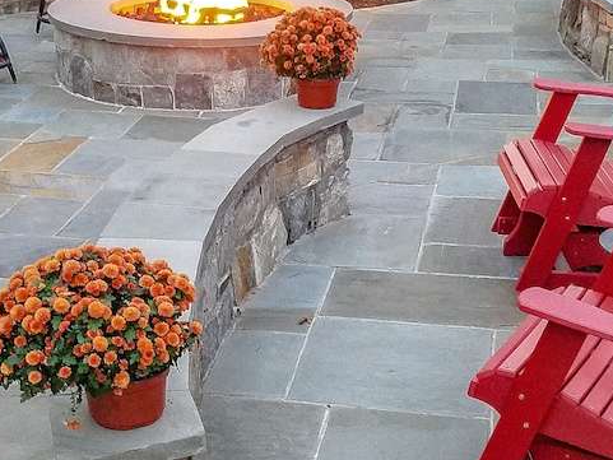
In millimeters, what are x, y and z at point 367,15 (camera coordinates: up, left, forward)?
(1820, -513, 9218)

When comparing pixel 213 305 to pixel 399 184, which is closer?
pixel 213 305

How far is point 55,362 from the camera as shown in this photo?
2186mm

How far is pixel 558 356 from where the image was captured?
100 inches

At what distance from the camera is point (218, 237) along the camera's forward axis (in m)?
3.63

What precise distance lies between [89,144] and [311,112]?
68.3 inches

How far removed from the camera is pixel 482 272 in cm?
438

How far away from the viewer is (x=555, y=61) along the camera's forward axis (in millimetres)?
7681

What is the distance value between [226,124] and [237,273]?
0.80 m

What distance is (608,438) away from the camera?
2577 millimetres

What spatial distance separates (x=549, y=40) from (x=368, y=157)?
10.3 feet

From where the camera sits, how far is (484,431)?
3.27 meters

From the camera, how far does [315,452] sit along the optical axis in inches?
124

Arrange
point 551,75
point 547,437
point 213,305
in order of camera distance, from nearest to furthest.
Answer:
1. point 547,437
2. point 213,305
3. point 551,75

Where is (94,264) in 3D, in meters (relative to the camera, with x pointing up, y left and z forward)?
(-0.08, 0.47, 2.36)

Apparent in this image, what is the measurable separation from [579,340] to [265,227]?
1989 mm

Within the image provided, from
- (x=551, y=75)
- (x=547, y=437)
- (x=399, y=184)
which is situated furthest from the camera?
(x=551, y=75)

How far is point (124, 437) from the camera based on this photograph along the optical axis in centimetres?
227

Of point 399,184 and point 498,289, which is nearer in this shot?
point 498,289

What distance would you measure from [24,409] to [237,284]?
103 centimetres

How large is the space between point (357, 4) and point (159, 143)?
425 cm

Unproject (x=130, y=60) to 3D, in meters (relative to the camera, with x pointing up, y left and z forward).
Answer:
(1.03, 1.07, 6.48)

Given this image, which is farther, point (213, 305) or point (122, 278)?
point (213, 305)
